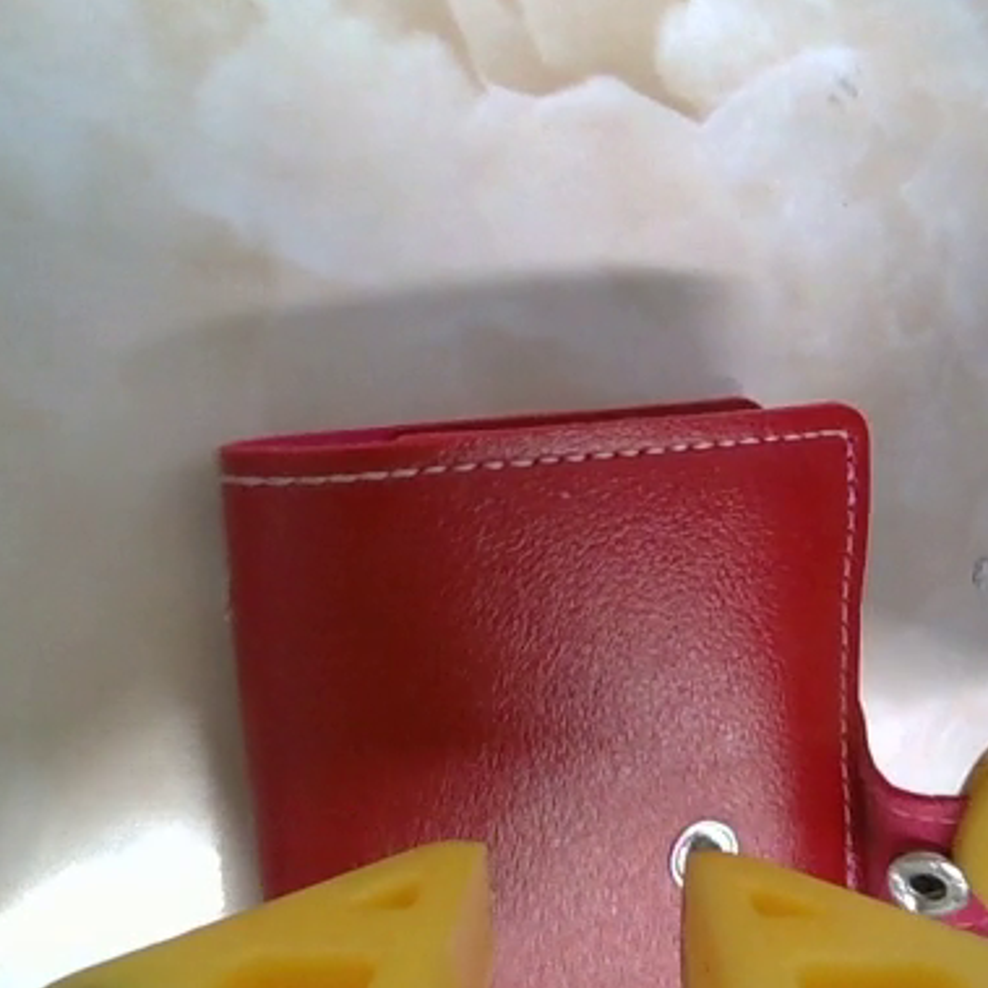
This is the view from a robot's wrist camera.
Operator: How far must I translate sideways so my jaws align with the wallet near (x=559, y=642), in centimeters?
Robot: 0.3cm to the left.
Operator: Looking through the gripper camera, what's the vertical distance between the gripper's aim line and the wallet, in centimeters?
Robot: 1.1cm up.
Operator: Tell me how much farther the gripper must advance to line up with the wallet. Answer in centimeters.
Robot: 2.5cm.
